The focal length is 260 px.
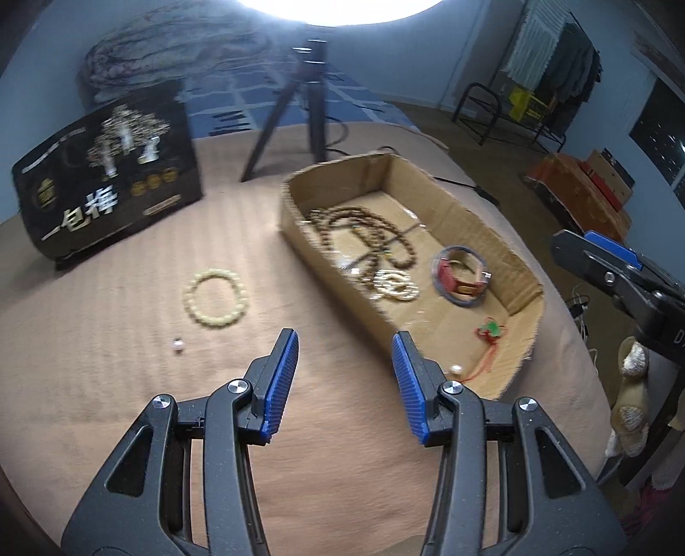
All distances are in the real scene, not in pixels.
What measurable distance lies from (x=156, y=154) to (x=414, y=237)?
31.5 centimetres

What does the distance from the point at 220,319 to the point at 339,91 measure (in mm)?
717

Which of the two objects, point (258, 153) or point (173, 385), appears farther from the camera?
point (258, 153)

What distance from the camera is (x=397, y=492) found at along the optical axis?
15.4 cm

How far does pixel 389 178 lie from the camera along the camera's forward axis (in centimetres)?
33.3

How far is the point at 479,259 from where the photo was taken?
0.28m

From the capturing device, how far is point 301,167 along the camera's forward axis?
1.180 feet

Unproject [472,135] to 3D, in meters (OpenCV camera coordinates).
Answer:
(0.930, -0.962, 1.558)

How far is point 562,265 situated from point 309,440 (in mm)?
204

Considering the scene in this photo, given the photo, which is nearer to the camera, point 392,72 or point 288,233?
point 288,233

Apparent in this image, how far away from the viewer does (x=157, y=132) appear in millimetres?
199

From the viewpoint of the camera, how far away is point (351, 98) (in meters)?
0.62

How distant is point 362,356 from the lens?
22.0 centimetres

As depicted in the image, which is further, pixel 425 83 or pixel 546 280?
pixel 425 83

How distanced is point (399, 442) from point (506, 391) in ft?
0.45

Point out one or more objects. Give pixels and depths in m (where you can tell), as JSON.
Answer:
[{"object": "cardboard box", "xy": [523, 299], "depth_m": 0.250}, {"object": "cream bead bracelet", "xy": [216, 297]}]

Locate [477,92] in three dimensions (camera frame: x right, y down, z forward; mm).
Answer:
(1025, -1357, 1486)

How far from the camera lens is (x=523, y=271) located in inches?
9.57
